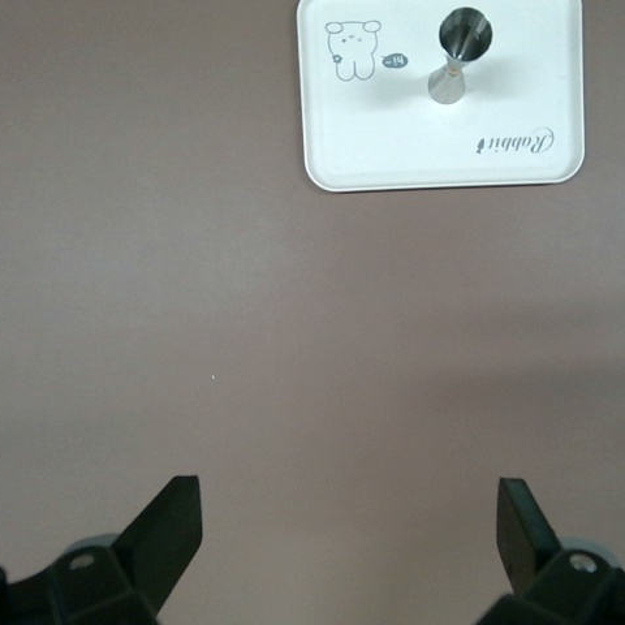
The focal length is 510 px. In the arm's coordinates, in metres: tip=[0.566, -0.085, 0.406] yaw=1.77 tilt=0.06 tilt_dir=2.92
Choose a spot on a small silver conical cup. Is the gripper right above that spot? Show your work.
Small silver conical cup: at (464, 31)
Going straight down, the gripper lands at: (364, 359)
Gap right in the picture ~ 0.096 m
Gap up in the picture ~ 0.300 m
Picture right, in the arm's axes = (cos(yaw), sin(yaw)) = (cos(1.77), sin(1.77)) = (-0.198, 0.980)
Picture up, in the arm's axes = (-sin(yaw), cos(yaw)) = (-0.980, -0.198)
Move = gap right * picture right + gap up * picture up = 0.096 * (-0.198, 0.980) + 0.300 * (-0.980, -0.198) = (-0.313, 0.035) m
Goal = tip + move = (0.566, -0.085) + (-0.313, 0.035) = (0.253, -0.050) m
Distance to move = sqrt((-0.313)**2 + 0.035**2) = 0.315 m
Lined up (within 0.02 m)? 0.315 >= 0.02, so no
